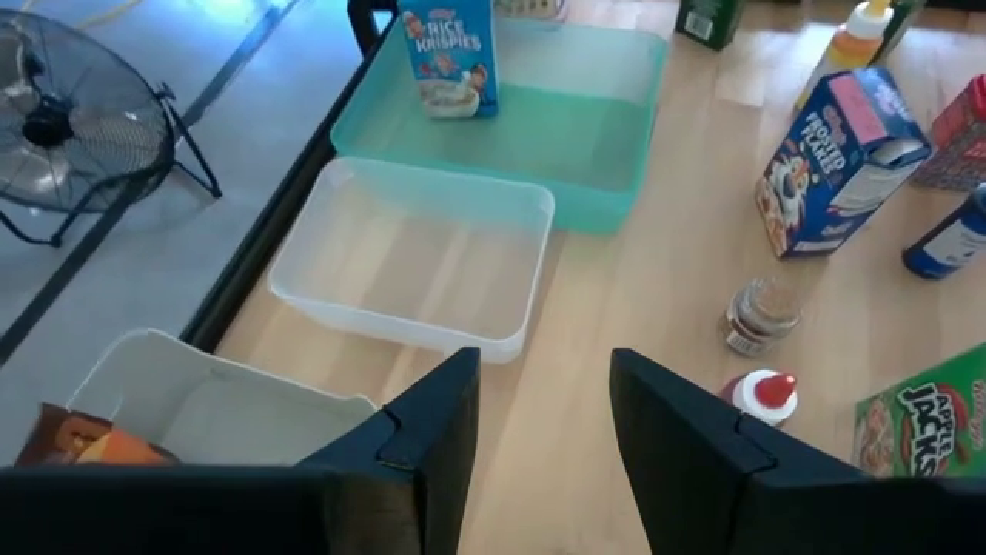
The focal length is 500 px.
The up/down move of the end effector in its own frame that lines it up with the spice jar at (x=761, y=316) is 75mm down.
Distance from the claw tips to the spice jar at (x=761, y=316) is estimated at 267mm.
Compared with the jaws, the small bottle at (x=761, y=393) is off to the right.
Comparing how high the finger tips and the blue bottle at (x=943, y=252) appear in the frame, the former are lower.
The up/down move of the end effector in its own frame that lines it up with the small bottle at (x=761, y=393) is 85mm down.
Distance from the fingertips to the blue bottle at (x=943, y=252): 399mm.
